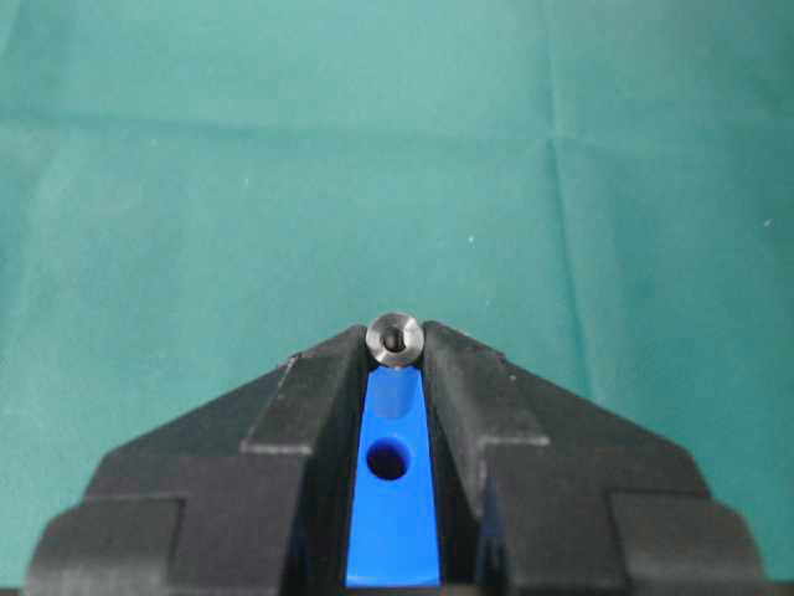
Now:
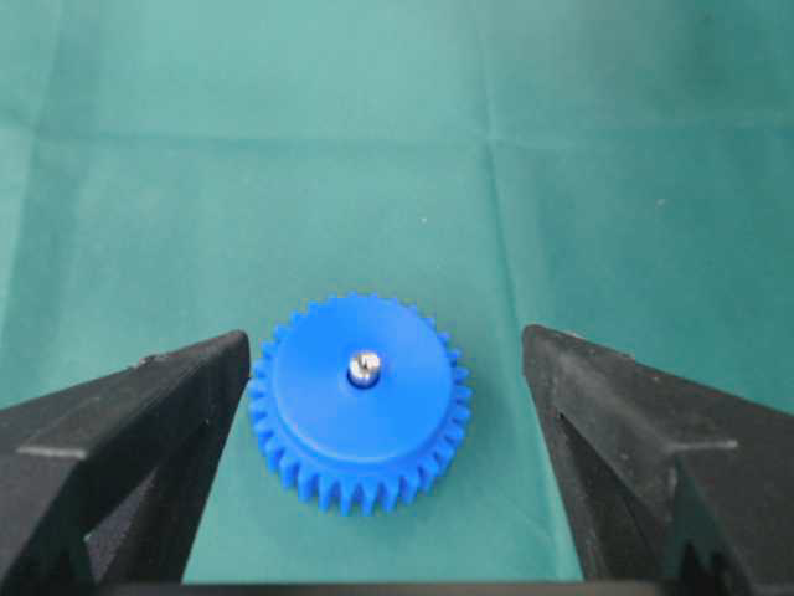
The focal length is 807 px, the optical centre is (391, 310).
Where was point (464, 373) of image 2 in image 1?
hidden
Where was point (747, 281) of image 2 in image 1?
out of view
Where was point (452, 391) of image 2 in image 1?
hidden
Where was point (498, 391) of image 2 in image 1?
hidden
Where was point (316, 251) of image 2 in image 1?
[333, 276]
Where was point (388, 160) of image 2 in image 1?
[427, 158]
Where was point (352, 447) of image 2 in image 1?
[373, 568]
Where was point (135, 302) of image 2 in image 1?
[101, 337]
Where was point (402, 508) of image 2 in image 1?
out of view
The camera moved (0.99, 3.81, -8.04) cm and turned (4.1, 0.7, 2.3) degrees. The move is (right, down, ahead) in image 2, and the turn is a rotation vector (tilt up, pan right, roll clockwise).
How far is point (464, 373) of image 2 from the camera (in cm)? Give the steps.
Match in image 1: hidden, so can't triangulate
Depth by eye ≈ 33.4 cm
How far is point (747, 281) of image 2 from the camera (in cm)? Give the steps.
Match in image 1: out of view, so can't triangulate
Depth by eye ≈ 39.8 cm
